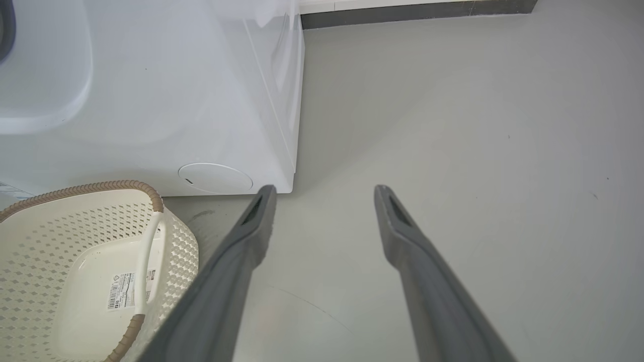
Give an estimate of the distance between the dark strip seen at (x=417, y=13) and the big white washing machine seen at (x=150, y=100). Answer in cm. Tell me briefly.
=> Best guess: 78.0 cm.
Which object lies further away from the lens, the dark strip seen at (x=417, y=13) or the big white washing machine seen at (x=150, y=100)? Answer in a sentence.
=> The dark strip is the farther one.
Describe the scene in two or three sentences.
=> The view looks down at a smooth floor, with a white appliance that looks like a washing machine at the upper left. A woven-look plastic basket with brown trim on its rim sits at the lower left, with a label inside it. Two dark gripper fingers reach in from the bottom.
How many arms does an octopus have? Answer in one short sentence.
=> An octopus has eight arms.
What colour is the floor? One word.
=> Grey
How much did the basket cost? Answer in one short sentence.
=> I can't tell the basket's price from the photo.
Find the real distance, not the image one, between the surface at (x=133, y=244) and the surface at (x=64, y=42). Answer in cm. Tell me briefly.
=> Roughly 36.8 cm.
